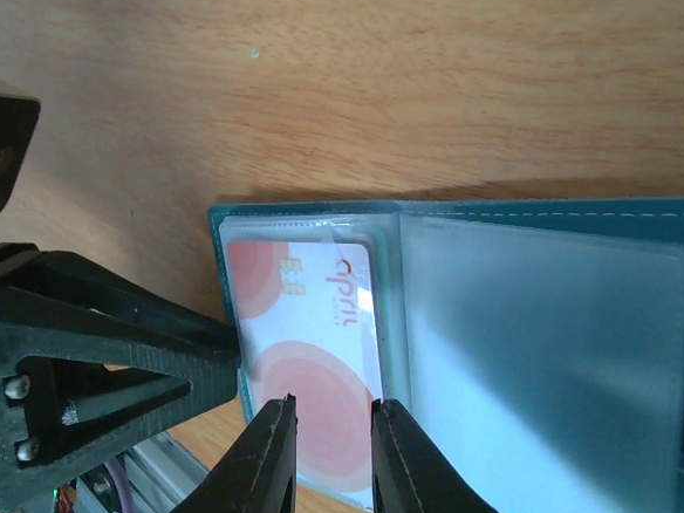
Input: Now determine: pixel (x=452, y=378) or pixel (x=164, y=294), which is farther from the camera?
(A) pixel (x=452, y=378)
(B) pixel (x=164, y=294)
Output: B
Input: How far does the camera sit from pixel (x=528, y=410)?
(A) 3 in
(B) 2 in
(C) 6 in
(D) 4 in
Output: D
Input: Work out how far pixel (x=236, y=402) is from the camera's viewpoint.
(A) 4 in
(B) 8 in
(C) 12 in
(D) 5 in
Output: B
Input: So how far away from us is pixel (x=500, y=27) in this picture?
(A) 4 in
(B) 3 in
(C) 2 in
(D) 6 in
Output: A
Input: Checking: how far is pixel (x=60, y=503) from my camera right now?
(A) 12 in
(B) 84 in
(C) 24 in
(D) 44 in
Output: A
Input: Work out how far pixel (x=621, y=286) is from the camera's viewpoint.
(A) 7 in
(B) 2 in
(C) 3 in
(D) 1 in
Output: C
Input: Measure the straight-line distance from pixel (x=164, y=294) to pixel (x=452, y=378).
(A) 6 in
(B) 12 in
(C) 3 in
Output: A
